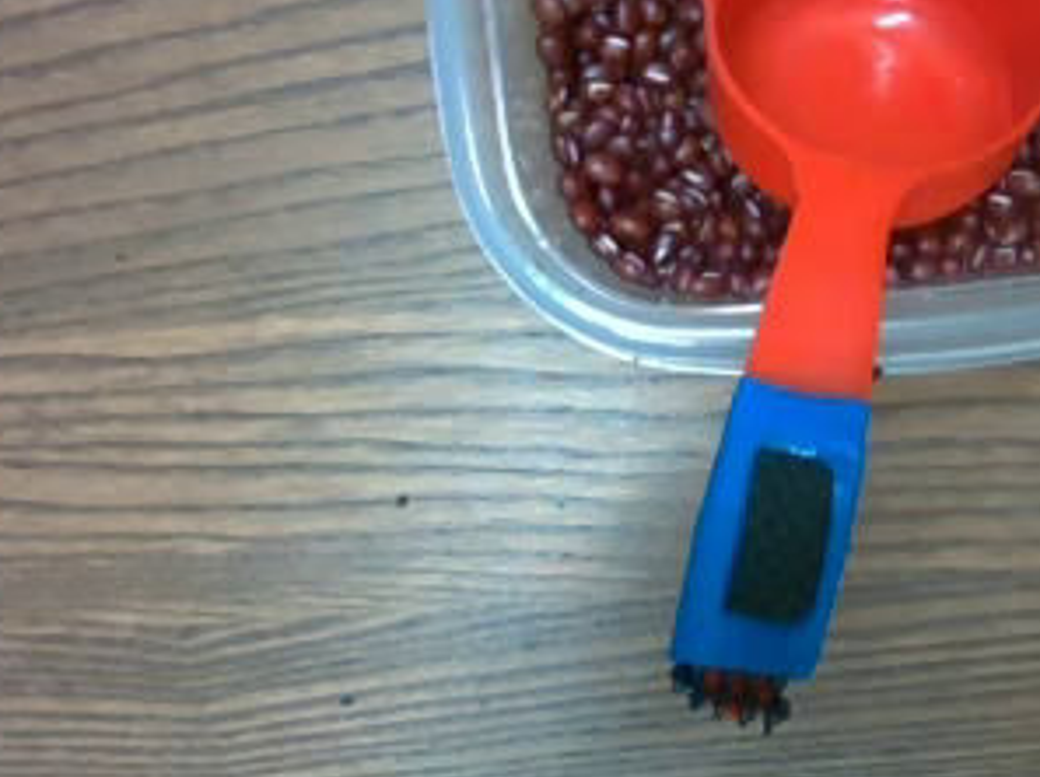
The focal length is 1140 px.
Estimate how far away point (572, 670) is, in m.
0.272
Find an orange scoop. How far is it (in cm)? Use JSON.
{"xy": [891, 43], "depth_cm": 22.6}
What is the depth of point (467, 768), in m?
0.276
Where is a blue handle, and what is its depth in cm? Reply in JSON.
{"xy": [789, 425], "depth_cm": 17.7}
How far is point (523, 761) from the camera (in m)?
0.275
